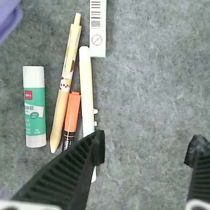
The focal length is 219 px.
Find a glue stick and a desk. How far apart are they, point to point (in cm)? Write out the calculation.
Glue stick: at (33, 106), depth ≈ 21.7 cm
Desk: at (181, 57), depth ≈ 23.0 cm
Difference across the image ≈ 15.8 cm
Depth difference = 23.0 − 21.7 = 1.3 cm
Straight-line distance = √(difference across the image² + depth difference²) = √(15.8² + 1.3²) = 15.9 cm
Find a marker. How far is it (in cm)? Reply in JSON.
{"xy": [72, 113], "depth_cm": 22.4}
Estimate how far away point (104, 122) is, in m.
0.236
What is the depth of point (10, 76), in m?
0.231
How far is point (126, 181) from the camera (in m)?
0.241
